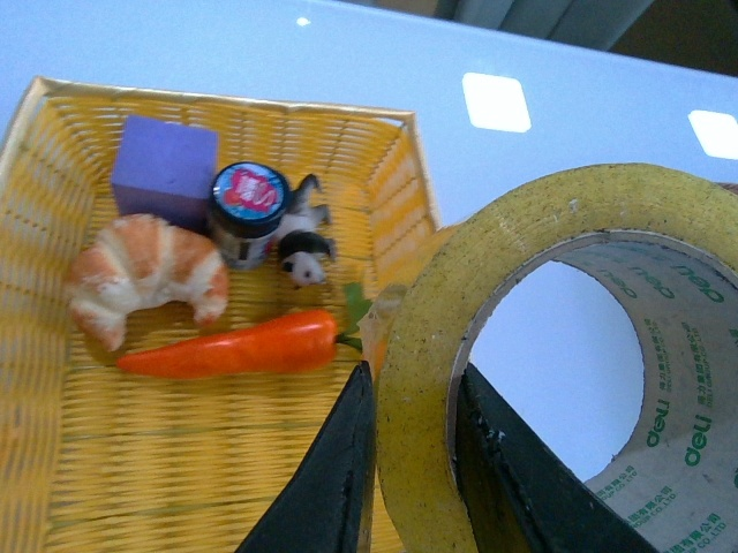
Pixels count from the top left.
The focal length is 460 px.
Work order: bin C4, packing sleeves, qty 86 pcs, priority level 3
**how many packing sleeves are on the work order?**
86 pcs

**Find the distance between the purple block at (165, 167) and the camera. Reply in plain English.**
The purple block at (165, 167) has a depth from the camera of 29.9 cm.

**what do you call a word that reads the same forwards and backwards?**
It's called a palindrome, like "level".

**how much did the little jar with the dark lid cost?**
The photo doesn't show a price, so I can't tell what it cost.

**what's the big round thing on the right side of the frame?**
It's a roll of yellowish tape on a cardboard core.

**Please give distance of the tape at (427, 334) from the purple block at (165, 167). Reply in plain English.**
Measured in 3D, the distance from the tape at (427, 334) to the purple block at (165, 167) is 26.7 cm.

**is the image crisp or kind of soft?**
It's a bit soft and grainy, with fine detail in the basket smeared.

